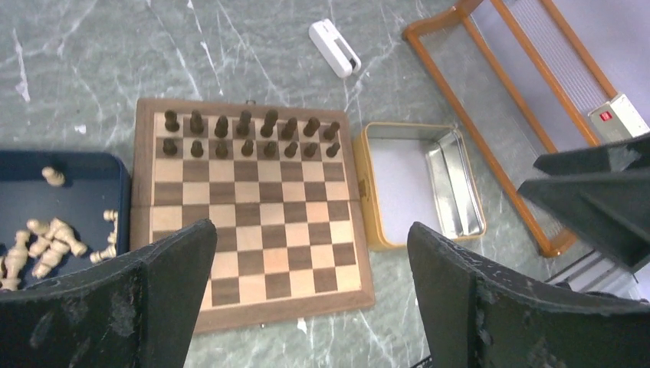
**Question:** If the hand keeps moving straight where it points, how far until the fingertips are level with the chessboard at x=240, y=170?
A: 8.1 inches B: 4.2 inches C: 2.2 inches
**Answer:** A

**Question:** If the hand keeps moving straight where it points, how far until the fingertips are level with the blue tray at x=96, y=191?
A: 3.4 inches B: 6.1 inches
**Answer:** B

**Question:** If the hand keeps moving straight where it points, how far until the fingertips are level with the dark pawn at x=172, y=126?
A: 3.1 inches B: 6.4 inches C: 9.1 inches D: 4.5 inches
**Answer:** C

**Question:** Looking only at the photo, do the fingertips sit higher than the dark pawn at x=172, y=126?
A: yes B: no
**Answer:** B

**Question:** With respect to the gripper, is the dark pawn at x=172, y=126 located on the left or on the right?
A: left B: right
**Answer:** A

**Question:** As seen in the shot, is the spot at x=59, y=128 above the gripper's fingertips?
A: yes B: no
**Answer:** A

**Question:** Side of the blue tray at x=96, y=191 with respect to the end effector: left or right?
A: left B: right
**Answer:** A

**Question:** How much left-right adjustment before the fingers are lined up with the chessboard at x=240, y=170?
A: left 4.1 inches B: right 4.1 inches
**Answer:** A

